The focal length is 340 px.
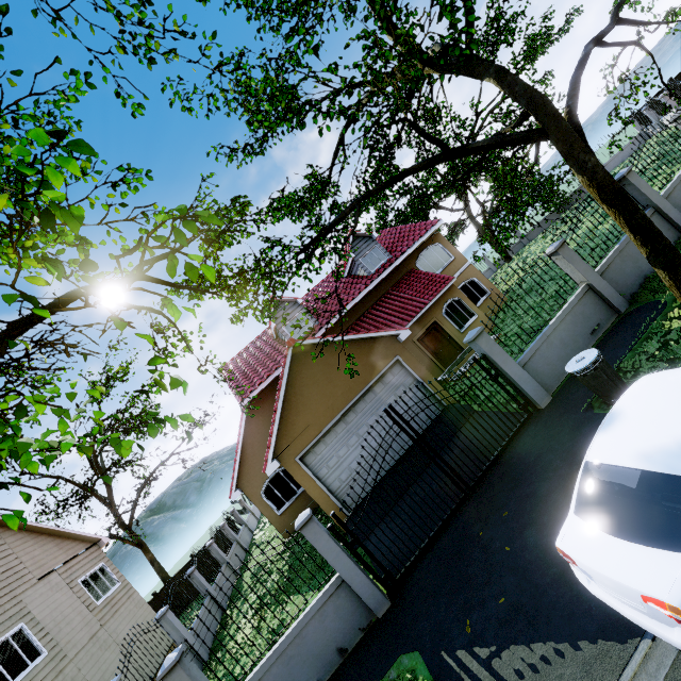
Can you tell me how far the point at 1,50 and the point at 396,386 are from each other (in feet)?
38.4

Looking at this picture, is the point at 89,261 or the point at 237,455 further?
the point at 237,455

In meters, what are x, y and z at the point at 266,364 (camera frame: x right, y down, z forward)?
(-4.01, 1.30, 18.45)

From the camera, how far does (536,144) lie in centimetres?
884

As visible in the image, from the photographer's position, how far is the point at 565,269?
9.54 m

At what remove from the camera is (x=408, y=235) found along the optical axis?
2133 cm

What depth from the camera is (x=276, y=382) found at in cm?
1780

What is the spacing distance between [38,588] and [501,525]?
56.4 ft

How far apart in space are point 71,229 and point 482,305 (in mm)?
20887

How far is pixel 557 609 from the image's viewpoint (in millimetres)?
4422

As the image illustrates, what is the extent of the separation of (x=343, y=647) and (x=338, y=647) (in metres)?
0.09

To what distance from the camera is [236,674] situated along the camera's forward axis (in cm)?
938

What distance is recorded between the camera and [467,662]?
4.74m

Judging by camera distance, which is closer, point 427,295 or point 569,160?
point 569,160

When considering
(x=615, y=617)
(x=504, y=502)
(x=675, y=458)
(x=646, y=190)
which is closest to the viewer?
(x=675, y=458)

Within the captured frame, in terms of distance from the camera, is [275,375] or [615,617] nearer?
[615,617]

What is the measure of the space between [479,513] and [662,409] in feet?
14.4

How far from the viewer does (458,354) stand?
56.3 ft

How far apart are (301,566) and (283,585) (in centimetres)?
83

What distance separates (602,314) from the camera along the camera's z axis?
9.23 m

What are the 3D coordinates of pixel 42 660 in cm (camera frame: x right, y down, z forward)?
(-996, 1067, 1136)

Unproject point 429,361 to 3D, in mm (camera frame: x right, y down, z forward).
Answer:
(4399, 1027, 16859)

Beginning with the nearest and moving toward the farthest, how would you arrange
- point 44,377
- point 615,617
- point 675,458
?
point 675,458
point 615,617
point 44,377
